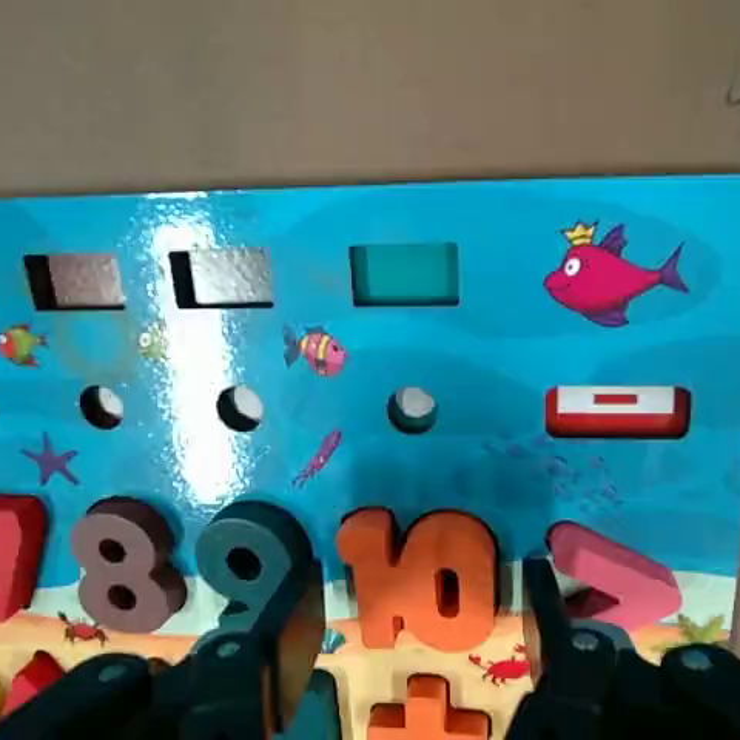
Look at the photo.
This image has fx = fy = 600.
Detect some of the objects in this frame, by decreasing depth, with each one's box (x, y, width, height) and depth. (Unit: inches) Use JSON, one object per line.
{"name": "brown number 8", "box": [72, 496, 115, 138], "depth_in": 6.3}
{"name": "orange number 10", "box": [338, 509, 158, 143], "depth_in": 6.0}
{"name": "pink number piece", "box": [549, 521, 132, 111], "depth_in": 5.7}

